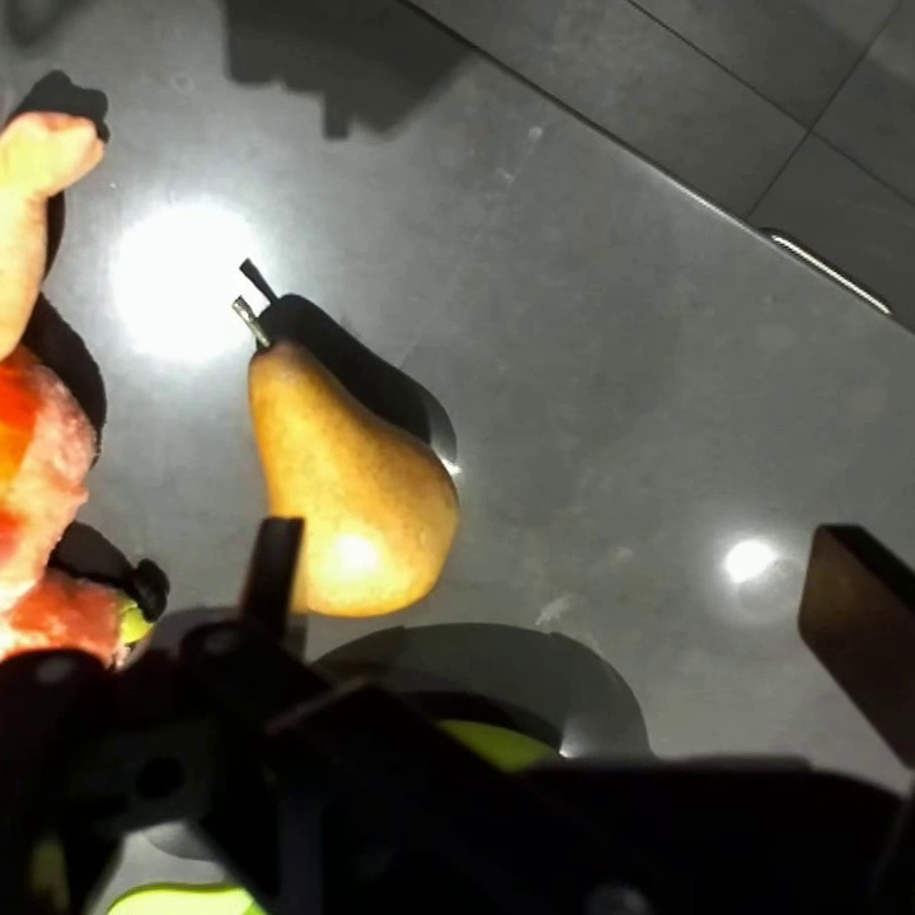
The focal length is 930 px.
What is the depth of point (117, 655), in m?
0.352
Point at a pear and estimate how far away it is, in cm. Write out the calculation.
Position in the image: (357, 478)
Edge pixels: (261, 466), (410, 436)
Apparent size = √((410 - 261)² + (466 - 436)²) = 152 px
True size ≈ 5.1 cm
Depth = focal length · true size / apparent size = 930 · 5.1 / 152 = 31.2 cm
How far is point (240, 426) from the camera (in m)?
0.344
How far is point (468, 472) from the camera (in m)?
0.365
